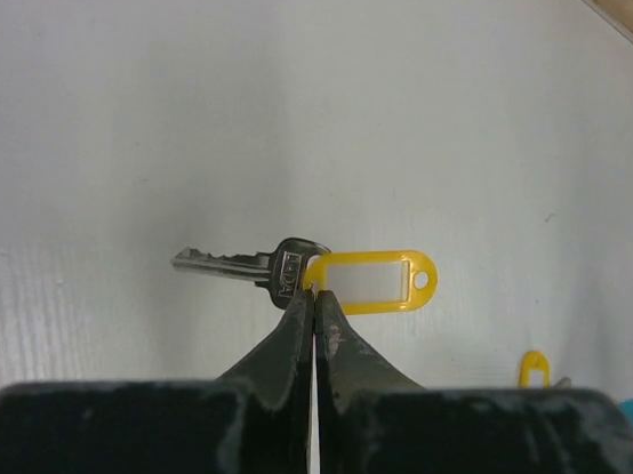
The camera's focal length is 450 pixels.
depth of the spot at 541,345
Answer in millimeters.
287
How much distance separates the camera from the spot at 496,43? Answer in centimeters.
28.4
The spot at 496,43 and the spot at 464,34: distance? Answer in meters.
0.026
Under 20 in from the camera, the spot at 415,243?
yep
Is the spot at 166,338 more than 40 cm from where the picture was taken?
nope
